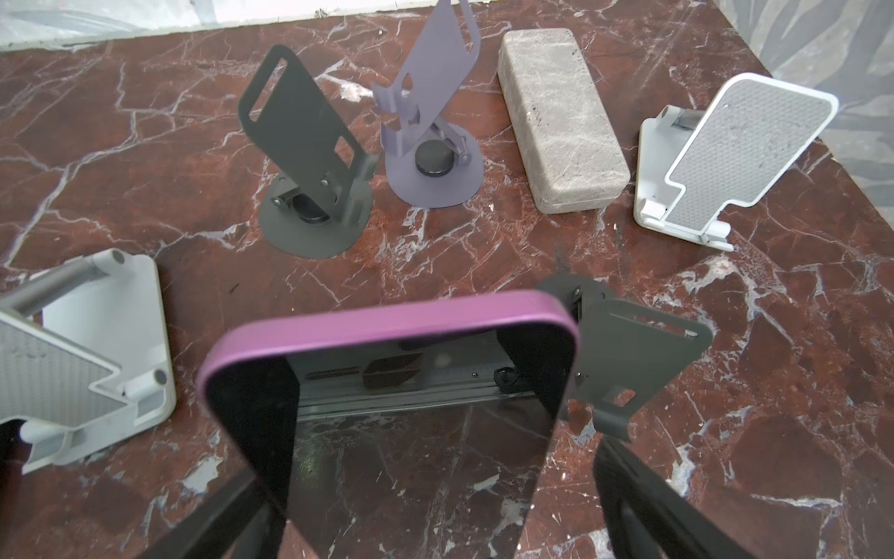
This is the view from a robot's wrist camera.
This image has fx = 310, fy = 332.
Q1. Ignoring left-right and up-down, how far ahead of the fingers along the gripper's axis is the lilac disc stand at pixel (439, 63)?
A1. 6.1 in.

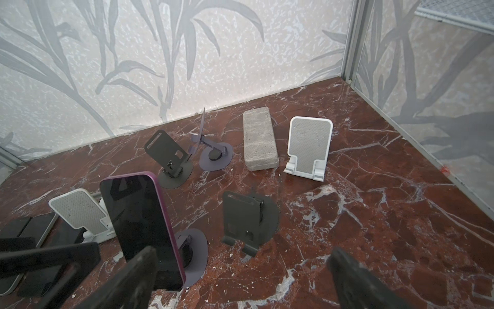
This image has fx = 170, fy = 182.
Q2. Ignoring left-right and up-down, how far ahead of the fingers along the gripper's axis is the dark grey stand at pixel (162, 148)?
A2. 10.0 in.

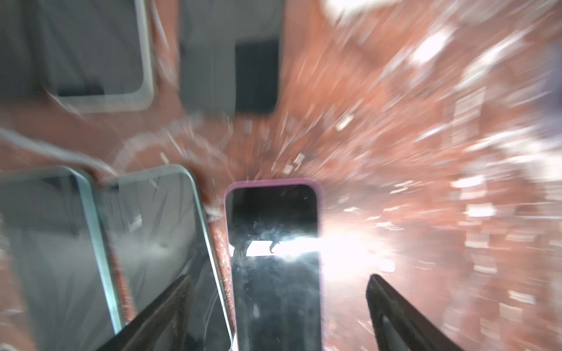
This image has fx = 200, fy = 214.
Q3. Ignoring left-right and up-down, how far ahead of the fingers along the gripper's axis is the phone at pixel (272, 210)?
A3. 2.6 in.

